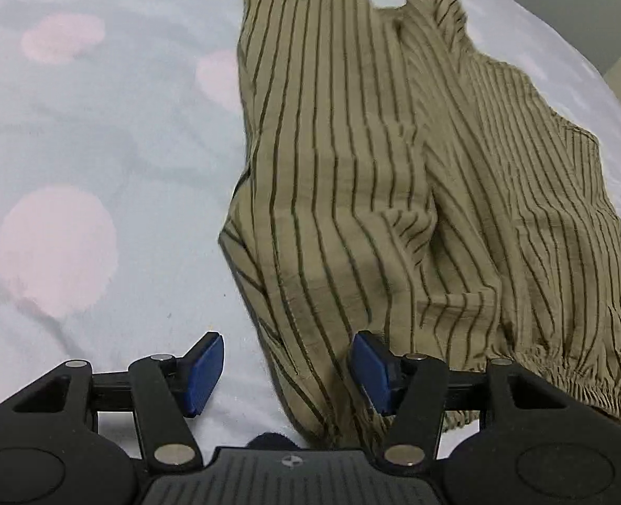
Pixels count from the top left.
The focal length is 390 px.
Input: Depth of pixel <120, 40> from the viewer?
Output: Around 21.8 cm
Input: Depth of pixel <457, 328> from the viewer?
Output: Around 18.7 cm
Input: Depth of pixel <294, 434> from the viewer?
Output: Around 14.9 cm
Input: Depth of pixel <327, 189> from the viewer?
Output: Around 19.6 cm
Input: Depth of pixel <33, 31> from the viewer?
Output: Around 19.3 cm
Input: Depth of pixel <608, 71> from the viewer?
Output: Around 128.6 cm
